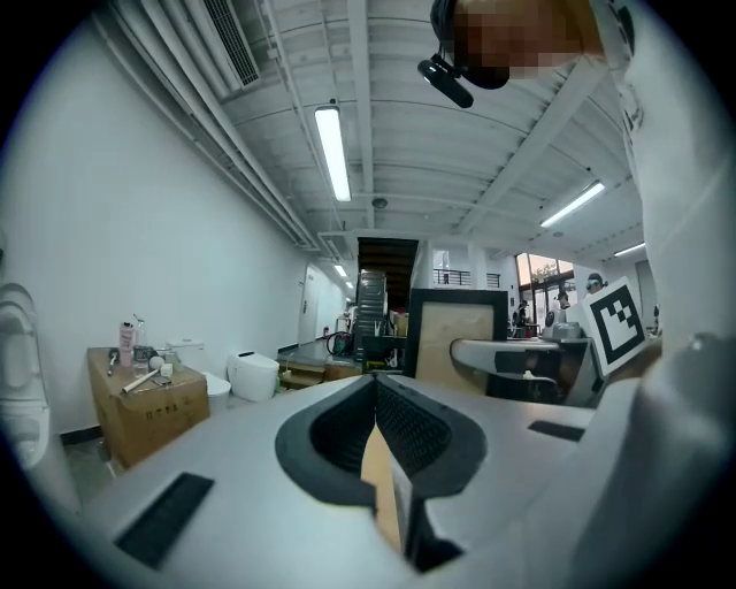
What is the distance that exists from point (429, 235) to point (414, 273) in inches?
49.69

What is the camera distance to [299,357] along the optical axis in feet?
9.429

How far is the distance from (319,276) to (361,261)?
1670mm

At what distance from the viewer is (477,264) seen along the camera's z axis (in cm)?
285.2

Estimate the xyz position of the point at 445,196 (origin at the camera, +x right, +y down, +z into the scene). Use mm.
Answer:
(1054, -1367, 2192)

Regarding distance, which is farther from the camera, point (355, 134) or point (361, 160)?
point (361, 160)

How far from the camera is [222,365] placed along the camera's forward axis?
5.049 feet

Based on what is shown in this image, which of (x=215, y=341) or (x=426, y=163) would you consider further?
(x=426, y=163)

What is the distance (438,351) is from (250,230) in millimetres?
2601

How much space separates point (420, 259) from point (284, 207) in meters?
2.786

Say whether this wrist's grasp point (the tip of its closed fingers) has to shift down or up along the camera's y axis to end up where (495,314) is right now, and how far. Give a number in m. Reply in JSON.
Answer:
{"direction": "up", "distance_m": 0.029}

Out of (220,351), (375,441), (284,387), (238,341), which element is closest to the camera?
(375,441)

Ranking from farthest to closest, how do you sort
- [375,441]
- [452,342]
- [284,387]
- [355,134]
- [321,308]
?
1. [321,308]
2. [284,387]
3. [355,134]
4. [375,441]
5. [452,342]

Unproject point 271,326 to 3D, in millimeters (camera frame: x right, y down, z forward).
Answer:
(-1661, 574, 2644)

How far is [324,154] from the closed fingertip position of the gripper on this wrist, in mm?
1823

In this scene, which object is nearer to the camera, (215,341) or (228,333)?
(215,341)

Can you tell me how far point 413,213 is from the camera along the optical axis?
8.908 feet

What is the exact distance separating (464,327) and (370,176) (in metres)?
2.131

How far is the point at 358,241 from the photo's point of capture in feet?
11.185

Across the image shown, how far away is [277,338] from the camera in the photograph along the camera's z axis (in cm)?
281.1

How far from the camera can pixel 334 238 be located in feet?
11.417

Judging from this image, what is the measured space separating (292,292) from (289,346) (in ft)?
3.636

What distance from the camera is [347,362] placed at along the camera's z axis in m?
2.749

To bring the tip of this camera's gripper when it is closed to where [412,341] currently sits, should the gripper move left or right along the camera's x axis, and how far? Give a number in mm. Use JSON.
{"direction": "right", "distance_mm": 38}

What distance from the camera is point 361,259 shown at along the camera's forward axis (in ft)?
12.305

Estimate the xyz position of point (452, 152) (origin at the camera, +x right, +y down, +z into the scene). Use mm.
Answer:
(874, -1509, 1483)

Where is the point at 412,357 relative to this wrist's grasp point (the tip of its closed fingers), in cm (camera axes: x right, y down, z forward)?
(3.8, 2.1, 7.8)
